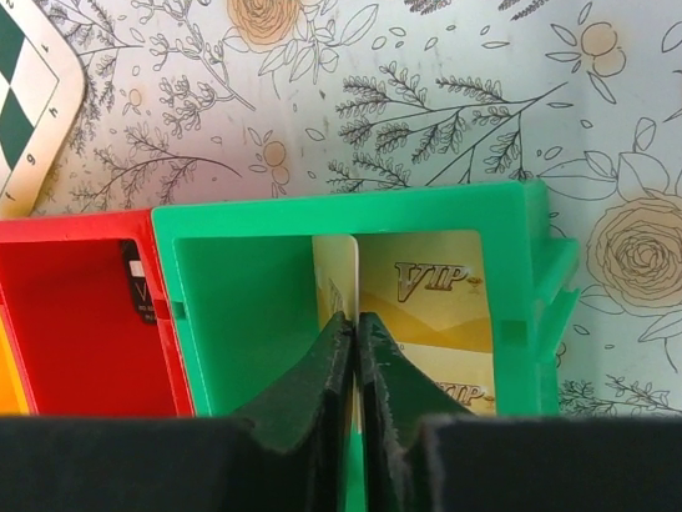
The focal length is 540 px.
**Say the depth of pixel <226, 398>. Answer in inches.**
7.7

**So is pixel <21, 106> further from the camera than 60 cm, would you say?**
No

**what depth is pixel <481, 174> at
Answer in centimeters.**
19.8

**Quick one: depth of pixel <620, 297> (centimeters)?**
18.4

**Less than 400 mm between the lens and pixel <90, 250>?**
Yes

